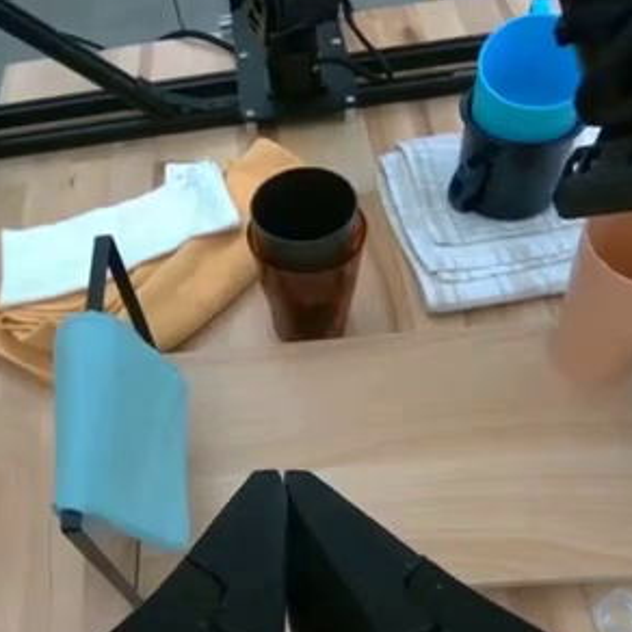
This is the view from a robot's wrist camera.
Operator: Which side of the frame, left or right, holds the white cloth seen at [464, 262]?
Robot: right
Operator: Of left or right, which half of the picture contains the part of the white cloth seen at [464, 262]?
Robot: right
